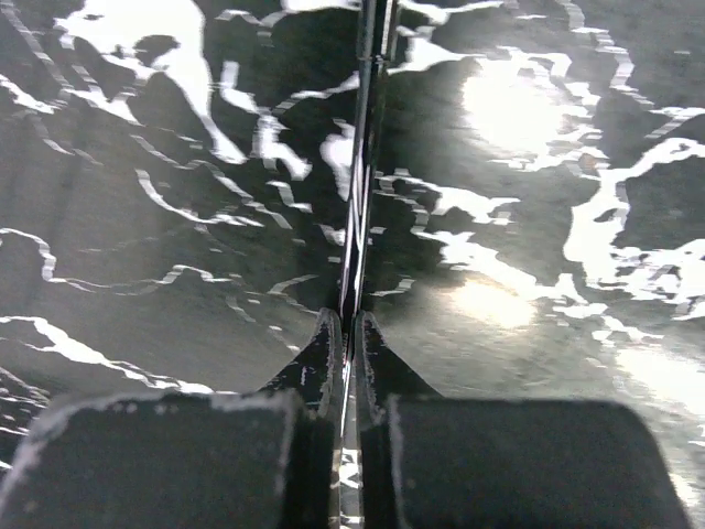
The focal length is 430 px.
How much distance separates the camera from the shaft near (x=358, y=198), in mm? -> 130 mm.
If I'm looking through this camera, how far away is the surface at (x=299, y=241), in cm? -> 14.0 cm.
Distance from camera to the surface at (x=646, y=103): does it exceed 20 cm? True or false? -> False.
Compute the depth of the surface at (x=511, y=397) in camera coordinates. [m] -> 0.162 m.
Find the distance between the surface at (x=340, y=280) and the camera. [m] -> 0.144 m.
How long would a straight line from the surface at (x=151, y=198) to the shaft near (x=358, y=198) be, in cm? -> 6.7 cm.
